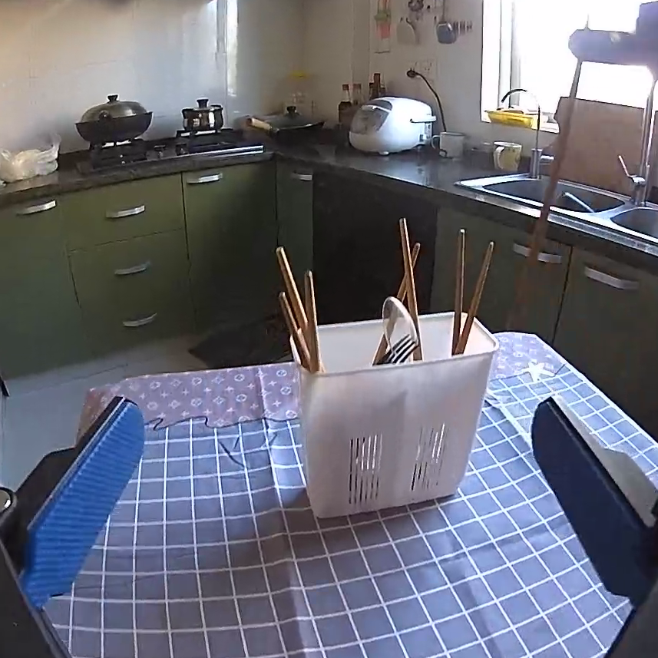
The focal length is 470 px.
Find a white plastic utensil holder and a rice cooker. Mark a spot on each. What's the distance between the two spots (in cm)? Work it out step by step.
White plastic utensil holder: pixel (392, 414), depth ≈ 32.3 cm
Rice cooker: pixel (388, 123), depth ≈ 167.0 cm
Gap across the image ≈ 66.4 cm
Depth gap = 167.0 - 32.3 = 134.7 cm
Straight-line distance = √(gap across the image² + depth gap²) = √(66.4² + 134.7²) = 150.2 cm
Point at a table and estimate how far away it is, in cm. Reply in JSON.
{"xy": [309, 613], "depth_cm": 27.4}
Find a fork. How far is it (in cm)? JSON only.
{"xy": [397, 345], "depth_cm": 35.1}
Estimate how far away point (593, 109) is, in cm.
129.5
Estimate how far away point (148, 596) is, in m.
0.273
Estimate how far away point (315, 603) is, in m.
0.282
